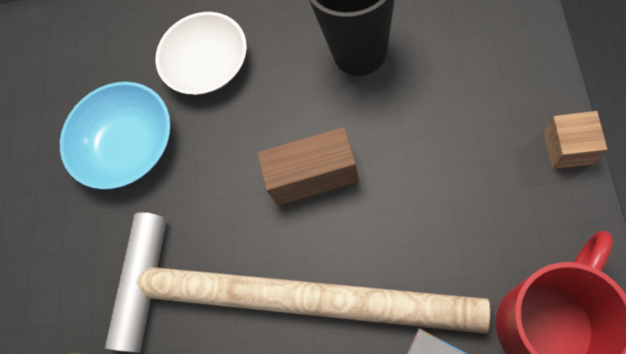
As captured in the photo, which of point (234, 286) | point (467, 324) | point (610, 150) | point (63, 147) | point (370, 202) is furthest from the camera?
point (610, 150)

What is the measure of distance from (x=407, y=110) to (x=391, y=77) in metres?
0.035

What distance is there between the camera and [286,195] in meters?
0.457

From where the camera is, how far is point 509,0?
0.508 m

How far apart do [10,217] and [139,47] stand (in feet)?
0.660

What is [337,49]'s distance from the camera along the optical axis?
1.526 feet

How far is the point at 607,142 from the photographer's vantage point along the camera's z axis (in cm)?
116.8

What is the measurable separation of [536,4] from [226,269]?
363 millimetres

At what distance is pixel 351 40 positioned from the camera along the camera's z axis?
17.28 inches

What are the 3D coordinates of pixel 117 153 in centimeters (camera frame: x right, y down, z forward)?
(-18.1, -2.2, 51.2)

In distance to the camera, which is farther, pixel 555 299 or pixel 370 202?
pixel 370 202

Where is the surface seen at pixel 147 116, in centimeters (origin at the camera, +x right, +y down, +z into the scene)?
(-15.5, -5.7, 51.8)

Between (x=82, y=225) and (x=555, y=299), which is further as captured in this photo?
(x=82, y=225)

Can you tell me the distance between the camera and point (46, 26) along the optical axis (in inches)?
22.81

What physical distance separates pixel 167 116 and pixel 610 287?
14.46 inches

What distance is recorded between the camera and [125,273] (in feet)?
1.474

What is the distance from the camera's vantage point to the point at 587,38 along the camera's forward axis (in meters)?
1.253
